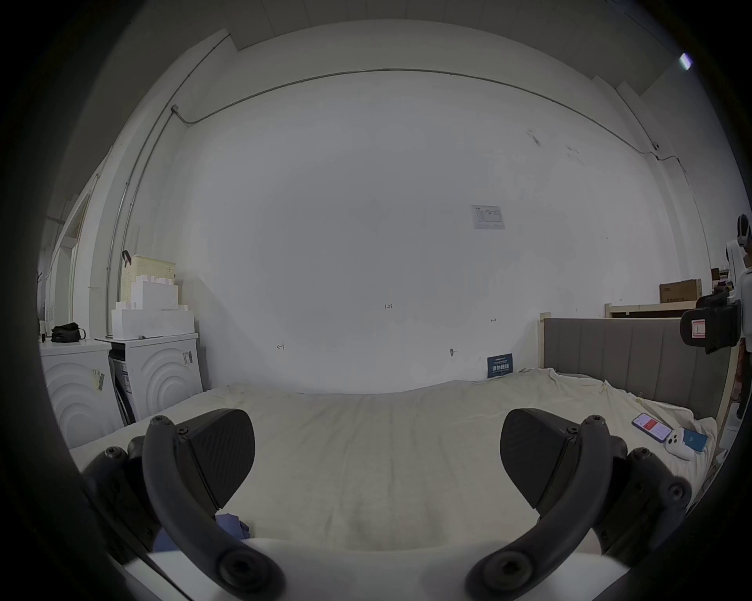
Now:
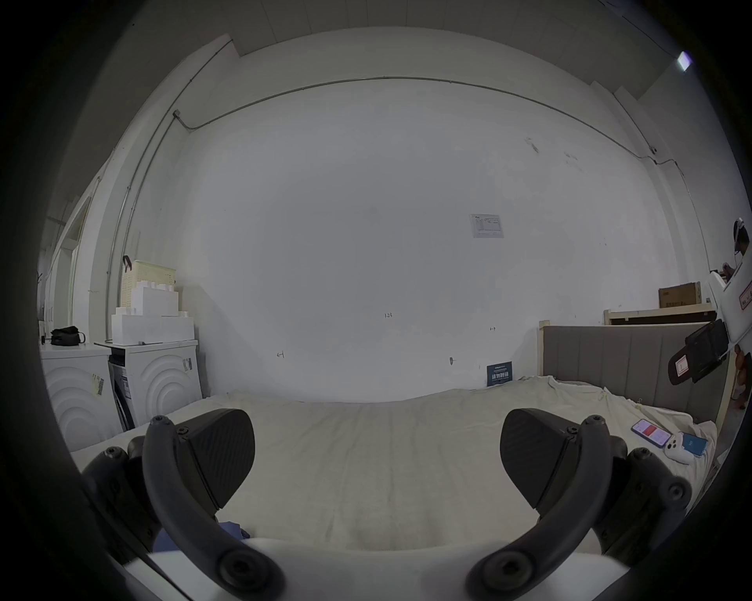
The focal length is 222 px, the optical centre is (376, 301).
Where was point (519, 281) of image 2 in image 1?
[520, 273]
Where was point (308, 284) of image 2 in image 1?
[308, 275]
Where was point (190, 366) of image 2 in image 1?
[190, 359]
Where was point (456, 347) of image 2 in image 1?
[456, 338]
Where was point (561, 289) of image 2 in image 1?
[562, 282]
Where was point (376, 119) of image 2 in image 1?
[376, 110]
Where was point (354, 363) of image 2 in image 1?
[354, 354]
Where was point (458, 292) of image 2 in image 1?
[458, 283]
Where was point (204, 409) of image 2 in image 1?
[204, 408]
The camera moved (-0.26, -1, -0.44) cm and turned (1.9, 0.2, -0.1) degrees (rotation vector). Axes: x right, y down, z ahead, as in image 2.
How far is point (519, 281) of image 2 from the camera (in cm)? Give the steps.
Same point in image 1: (520, 273)
Lens distortion: too large to triangulate
Depth by eye ≈ 119.5 cm
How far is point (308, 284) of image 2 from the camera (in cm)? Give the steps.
Same point in image 1: (308, 275)
Lens distortion: small
Corrected for the turn = (308, 275) rotated by (-1.9, -0.2, 0.1) degrees = (307, 282)
Disparity in y = 282 − 284 = -2 px, too small to triangulate
Depth by eye ≈ 123.0 cm
